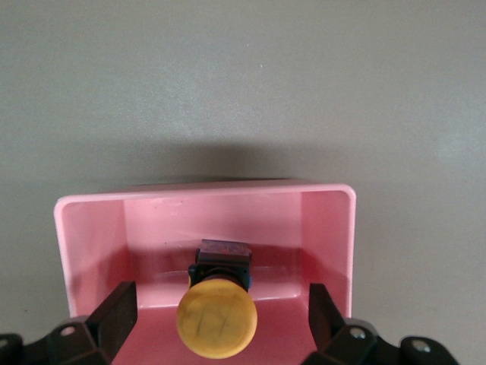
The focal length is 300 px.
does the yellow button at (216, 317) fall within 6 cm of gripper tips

Yep.

